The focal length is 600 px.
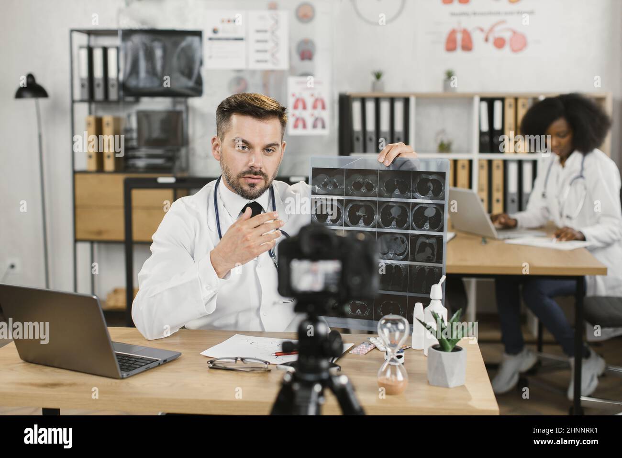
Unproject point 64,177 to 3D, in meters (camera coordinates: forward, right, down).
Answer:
(4.33, -1.77, -0.37)

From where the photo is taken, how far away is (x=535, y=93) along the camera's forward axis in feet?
12.6

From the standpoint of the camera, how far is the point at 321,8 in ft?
12.8

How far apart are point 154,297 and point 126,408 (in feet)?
1.18

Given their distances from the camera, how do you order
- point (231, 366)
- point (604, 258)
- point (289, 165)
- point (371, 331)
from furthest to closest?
point (289, 165), point (604, 258), point (371, 331), point (231, 366)

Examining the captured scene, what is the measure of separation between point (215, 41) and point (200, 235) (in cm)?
252

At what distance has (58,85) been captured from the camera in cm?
425

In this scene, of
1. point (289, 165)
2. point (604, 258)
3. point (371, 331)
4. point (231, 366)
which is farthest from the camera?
point (289, 165)

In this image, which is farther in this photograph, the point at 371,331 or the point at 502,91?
the point at 502,91

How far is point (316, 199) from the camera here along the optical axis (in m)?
1.57

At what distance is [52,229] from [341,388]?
4.09 meters

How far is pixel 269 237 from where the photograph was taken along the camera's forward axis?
1.39 meters

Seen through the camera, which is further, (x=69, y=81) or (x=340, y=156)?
(x=69, y=81)

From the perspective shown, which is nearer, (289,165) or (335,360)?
(335,360)

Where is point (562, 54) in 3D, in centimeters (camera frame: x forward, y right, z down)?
(403, 168, -116)

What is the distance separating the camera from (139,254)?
427cm

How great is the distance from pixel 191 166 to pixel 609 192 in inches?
104

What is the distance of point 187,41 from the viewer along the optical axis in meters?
3.93

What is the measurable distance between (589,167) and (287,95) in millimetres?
1872

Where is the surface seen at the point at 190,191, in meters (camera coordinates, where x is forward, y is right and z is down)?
(4.13, -0.83, -0.26)

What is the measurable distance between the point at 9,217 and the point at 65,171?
582mm

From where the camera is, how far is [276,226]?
1398 millimetres

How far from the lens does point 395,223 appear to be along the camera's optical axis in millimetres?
1531
